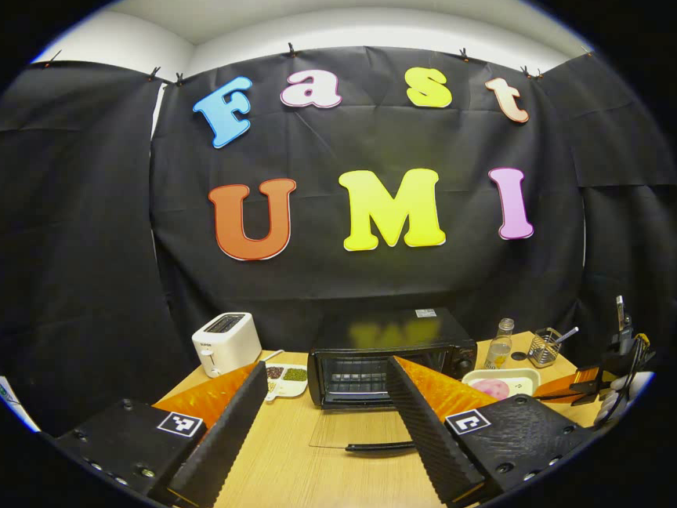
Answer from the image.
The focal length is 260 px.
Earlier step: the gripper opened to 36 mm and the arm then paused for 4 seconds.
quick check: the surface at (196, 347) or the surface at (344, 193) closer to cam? the surface at (196, 347)
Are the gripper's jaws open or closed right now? The gripper is open, with a wide gap between its two jaws.
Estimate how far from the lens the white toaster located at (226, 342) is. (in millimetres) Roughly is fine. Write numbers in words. five hundred eighteen millimetres
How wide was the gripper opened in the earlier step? 36 mm
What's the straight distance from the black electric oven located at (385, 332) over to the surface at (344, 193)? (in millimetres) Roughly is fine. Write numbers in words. four hundred ninety-five millimetres
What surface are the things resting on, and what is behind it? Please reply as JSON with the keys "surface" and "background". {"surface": "light wooden table", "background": "black curtain with colourful letters"}
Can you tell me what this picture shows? An open two-jawed gripper reaches toward a table with a white toaster, a black oven and some food dishes, in front of a black curtain with colourful letters spelling "Fast UMI".
